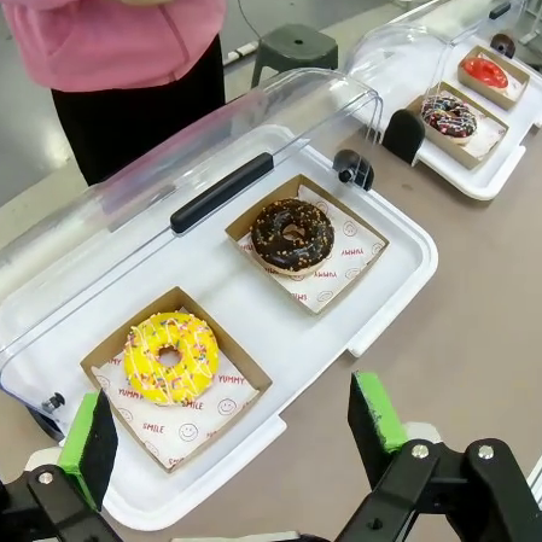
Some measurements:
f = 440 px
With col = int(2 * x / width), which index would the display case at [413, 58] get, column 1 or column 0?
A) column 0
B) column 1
B
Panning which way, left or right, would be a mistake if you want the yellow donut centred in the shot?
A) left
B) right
B
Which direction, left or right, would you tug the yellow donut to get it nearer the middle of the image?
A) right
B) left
A
